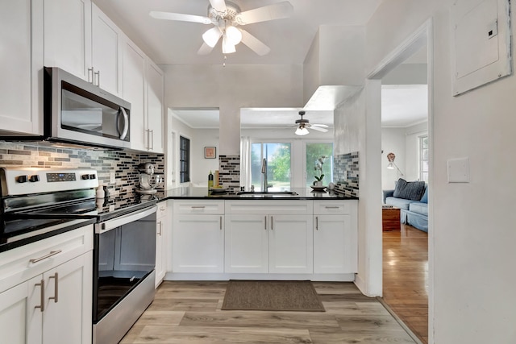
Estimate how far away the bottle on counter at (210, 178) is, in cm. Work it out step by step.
Opposite edges: (210, 170), (210, 189)
Actual size ~ 24.7 cm
Size in pixels = 189 - 170 = 19 px
Focal length ~ 250 px
Depth = focal length * actual size / size in pixels = 250 * 24.7 / 19 = 325.0 cm
